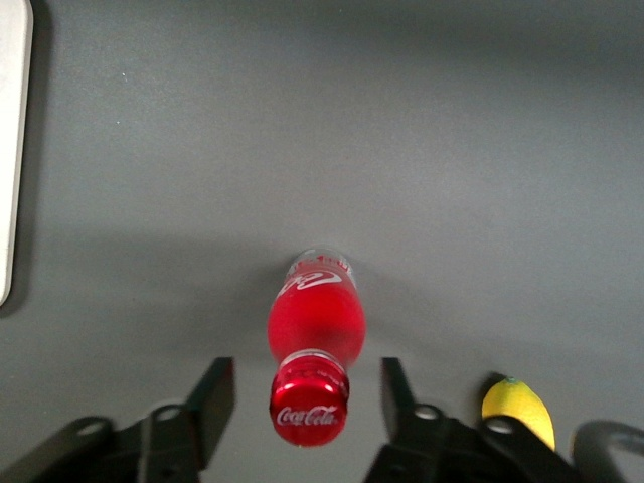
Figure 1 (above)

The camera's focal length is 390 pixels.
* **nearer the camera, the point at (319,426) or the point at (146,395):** point at (319,426)
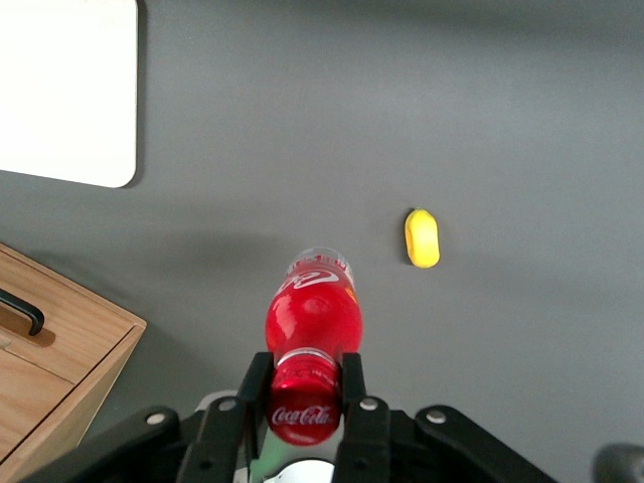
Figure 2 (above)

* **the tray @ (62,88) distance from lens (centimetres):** 50.7
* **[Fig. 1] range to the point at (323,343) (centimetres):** 16.6
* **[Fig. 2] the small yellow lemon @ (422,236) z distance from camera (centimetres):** 53.0
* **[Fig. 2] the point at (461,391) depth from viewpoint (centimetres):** 66.4
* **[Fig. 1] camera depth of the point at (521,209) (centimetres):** 29.6
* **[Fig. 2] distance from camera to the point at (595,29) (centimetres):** 49.3
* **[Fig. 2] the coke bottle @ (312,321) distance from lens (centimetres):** 17.5
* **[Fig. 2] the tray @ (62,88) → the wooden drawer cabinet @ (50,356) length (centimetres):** 34.6
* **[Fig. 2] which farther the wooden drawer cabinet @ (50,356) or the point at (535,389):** point at (535,389)
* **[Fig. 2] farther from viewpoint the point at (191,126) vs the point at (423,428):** point at (191,126)
